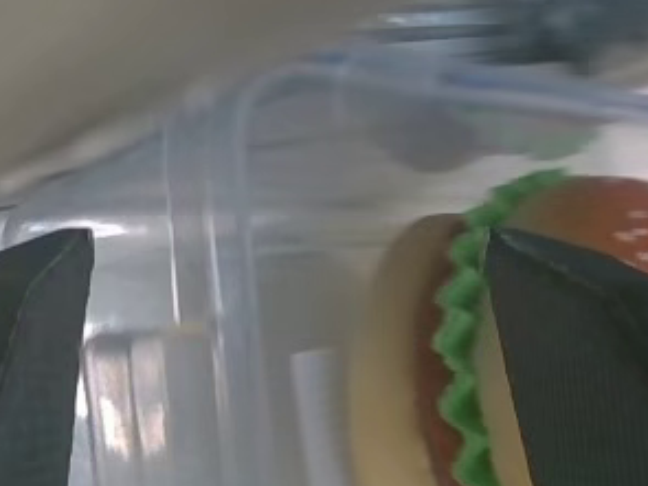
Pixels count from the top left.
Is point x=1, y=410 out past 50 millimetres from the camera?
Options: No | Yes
Yes
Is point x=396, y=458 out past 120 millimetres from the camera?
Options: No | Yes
Yes
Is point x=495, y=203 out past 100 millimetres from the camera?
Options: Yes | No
Yes
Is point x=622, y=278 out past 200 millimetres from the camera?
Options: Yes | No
No
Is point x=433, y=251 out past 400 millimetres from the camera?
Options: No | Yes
No
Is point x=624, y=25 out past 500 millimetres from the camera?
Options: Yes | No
No
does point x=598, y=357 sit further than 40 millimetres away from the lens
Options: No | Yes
Yes
